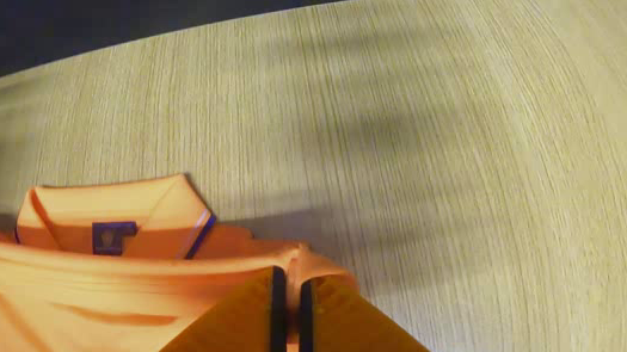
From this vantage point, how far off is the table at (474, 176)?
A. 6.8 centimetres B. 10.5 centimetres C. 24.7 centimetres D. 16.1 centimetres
C
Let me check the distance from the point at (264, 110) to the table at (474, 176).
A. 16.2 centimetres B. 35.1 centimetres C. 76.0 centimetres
A
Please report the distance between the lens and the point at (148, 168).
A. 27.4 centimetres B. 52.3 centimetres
A
